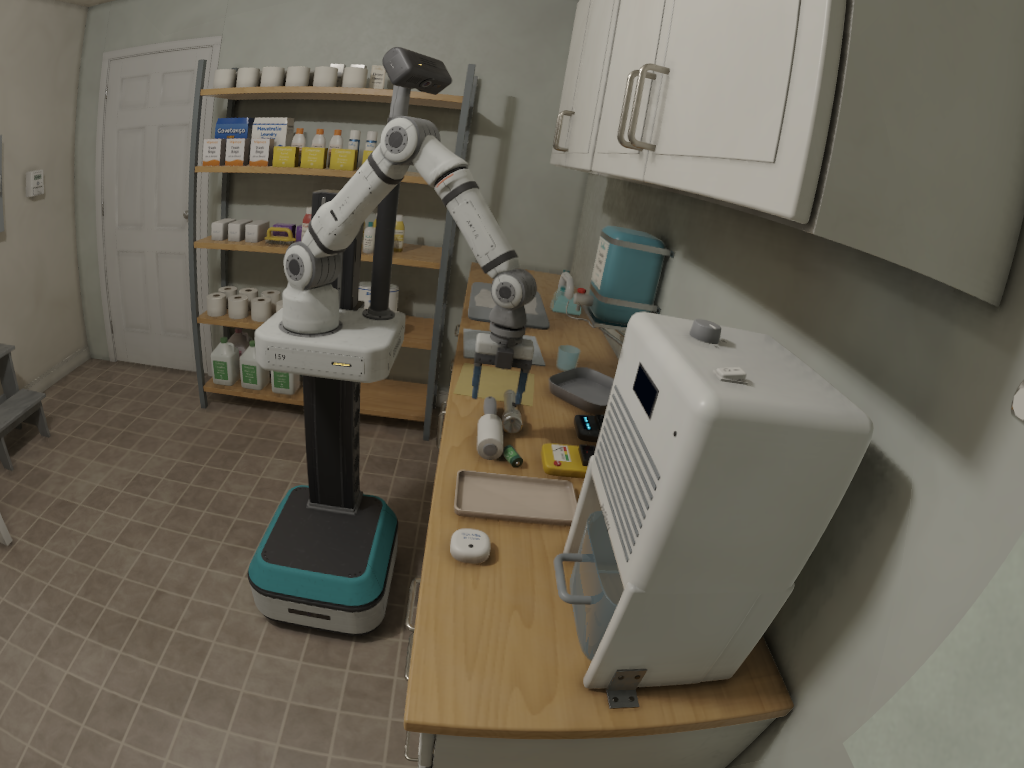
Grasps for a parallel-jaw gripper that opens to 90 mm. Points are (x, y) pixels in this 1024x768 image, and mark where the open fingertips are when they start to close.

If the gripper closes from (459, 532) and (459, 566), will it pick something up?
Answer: Yes

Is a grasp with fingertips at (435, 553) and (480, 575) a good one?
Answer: No

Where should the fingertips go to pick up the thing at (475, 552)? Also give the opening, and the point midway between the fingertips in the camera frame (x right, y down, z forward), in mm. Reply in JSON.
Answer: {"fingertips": [[444, 545], [495, 553]], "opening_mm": 81, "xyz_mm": [-66, 259, 775]}

